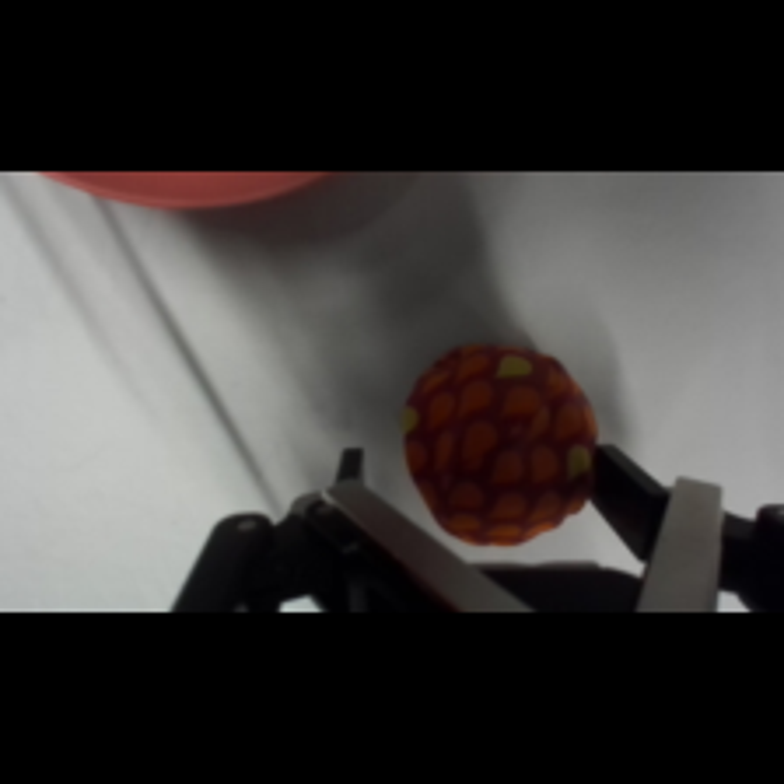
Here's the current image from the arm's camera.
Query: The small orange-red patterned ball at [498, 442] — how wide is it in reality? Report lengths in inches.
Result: 2.4
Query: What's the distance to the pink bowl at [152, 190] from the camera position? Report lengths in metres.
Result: 0.111
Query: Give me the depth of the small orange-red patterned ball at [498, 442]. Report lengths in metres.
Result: 0.136
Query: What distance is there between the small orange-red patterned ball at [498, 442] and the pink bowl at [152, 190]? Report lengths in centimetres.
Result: 12.2
